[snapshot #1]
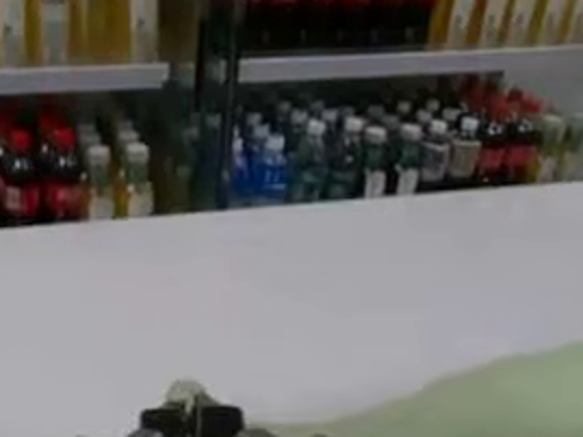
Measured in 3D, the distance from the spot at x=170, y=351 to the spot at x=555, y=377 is 199mm.
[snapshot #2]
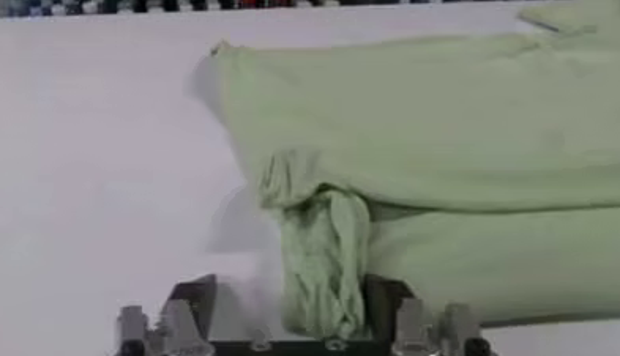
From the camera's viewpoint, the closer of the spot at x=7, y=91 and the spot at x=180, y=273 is the spot at x=180, y=273.
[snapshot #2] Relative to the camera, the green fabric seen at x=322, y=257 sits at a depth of 250mm.
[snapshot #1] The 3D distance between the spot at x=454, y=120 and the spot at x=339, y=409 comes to 1308mm.
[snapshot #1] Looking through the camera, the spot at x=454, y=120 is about 1583mm away.
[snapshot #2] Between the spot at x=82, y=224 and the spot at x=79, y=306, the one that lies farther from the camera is the spot at x=82, y=224.
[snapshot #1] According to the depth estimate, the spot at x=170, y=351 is 362mm from the camera.
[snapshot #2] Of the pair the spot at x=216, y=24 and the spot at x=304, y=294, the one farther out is the spot at x=216, y=24.
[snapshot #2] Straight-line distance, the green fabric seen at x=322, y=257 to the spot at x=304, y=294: 23mm.
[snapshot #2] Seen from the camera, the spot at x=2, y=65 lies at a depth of 423mm.
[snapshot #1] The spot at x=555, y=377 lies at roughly 398mm from the camera.
